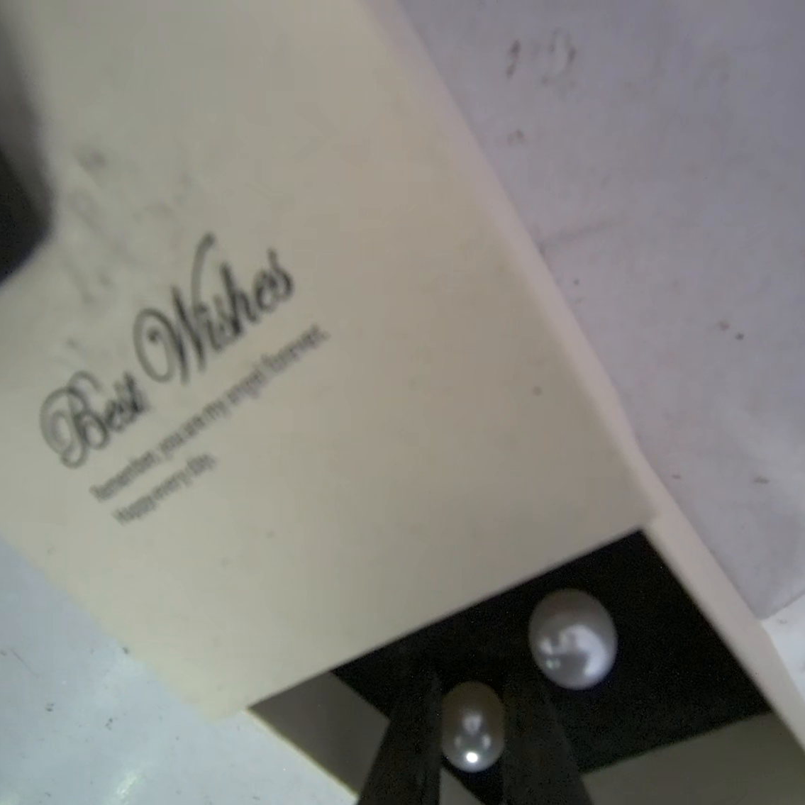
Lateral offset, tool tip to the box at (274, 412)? 0.02 m to the left
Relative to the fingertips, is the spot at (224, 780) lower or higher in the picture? lower
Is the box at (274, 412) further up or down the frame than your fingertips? up
